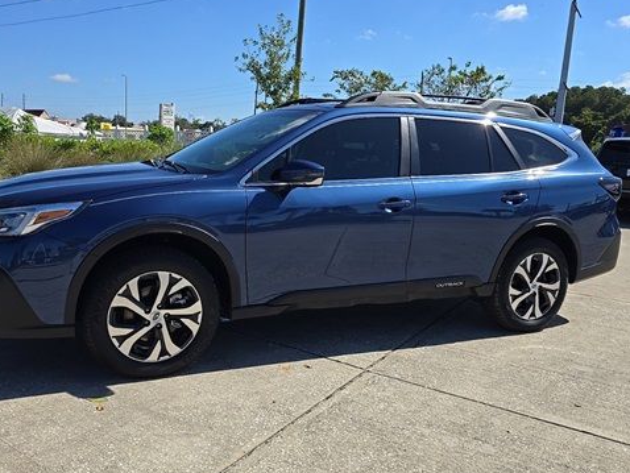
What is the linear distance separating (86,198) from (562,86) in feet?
51.6

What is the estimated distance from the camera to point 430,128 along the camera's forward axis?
467 cm

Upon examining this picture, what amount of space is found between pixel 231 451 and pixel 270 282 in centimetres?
121

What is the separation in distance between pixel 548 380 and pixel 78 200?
10.1ft

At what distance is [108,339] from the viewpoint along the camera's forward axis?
355cm

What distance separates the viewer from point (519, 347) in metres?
4.75

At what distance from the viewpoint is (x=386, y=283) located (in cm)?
440

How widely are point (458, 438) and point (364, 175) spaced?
179cm

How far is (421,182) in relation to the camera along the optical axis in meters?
4.46

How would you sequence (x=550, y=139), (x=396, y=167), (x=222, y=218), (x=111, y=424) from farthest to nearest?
(x=550, y=139) → (x=396, y=167) → (x=222, y=218) → (x=111, y=424)

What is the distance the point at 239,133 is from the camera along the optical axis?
15.4ft

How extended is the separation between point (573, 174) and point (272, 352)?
2.79 meters

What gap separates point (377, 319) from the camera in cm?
518

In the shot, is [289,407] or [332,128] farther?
[332,128]

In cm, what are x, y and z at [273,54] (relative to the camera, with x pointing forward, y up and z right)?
(1798, 511, -117)

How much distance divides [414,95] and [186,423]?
2.89 metres

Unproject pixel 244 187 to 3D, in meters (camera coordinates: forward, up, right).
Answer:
(3.86, 0.30, -0.43)

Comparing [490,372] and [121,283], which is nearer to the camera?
[121,283]

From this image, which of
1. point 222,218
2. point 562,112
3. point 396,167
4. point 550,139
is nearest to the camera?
point 222,218

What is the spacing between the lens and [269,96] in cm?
1812

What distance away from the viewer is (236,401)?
3541mm

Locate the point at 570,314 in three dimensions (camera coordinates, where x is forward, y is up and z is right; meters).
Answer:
(5.71, -0.68, 2.22)
